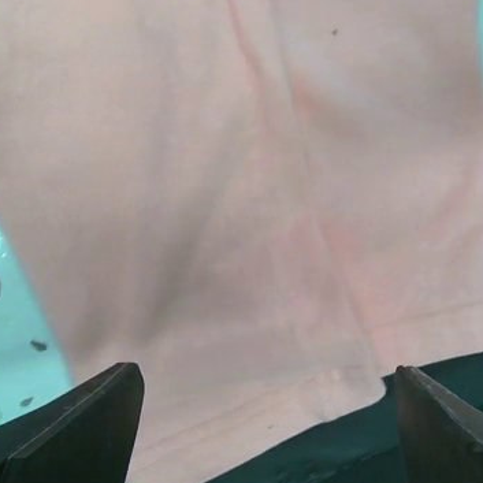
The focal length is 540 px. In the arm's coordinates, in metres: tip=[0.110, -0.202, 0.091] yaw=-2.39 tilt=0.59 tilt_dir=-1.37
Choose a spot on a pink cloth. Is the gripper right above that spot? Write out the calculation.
Pink cloth: pixel (227, 158)
Where the gripper would land: (207, 282)
Gap right in the picture ≈ 0.010 m
Gap up in the picture ≈ 0.051 m
Picture right, in the arm's axes = (cos(yaw), sin(yaw)) = (cos(-2.39), sin(-2.39)) = (-0.731, -0.683)
Picture up, in the arm's axes = (-sin(yaw), cos(yaw)) = (0.683, -0.731)
Move = gap right × picture right + gap up × picture up = 0.010 × (-0.731, -0.683) + 0.051 × (0.683, -0.731) = (0.028, -0.044) m
New position = tip + move = (0.110, -0.202) + (0.028, -0.044) = (0.138, -0.246) m
Distance to move = √(0.028² + (-0.044)²) = 0.052 m
Lined up (within 0.02 m)? 0.052 ≥ 0.02, so no
